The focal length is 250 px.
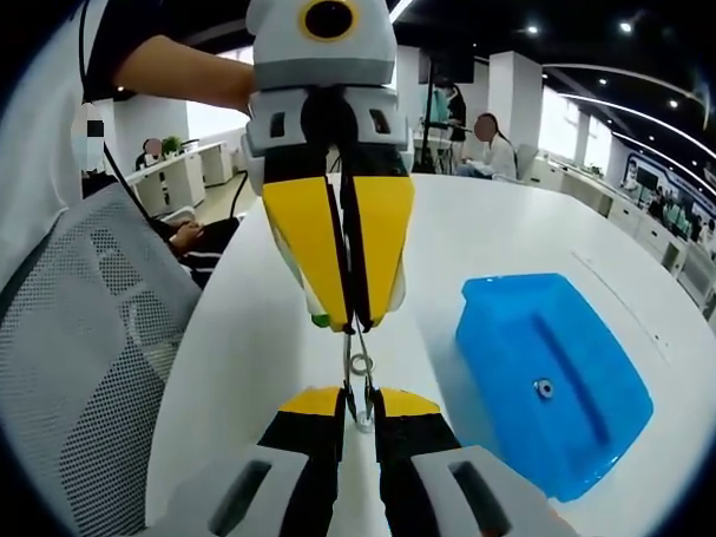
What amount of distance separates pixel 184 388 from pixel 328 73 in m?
0.233

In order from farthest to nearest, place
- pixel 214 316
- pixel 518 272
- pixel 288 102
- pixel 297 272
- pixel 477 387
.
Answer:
pixel 518 272, pixel 214 316, pixel 477 387, pixel 288 102, pixel 297 272

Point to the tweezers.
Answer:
(356, 384)

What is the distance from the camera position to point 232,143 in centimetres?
355.2

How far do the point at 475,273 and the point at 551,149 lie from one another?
531.0 cm

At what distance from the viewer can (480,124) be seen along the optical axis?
1658 millimetres

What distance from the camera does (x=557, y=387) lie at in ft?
0.449

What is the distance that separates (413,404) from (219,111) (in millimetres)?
4842

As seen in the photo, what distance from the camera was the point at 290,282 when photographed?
25.5cm

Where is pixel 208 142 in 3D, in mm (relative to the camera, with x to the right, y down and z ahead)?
(-2666, -2269, 3442)

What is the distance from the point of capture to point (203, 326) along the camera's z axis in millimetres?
197

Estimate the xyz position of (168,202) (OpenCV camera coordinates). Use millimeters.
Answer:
(-2604, -930, 2606)

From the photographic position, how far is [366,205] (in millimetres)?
86

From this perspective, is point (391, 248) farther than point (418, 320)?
No

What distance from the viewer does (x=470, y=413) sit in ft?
0.447

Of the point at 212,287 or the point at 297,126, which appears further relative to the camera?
the point at 212,287

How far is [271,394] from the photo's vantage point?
0.149 metres

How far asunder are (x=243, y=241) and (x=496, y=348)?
0.332 metres
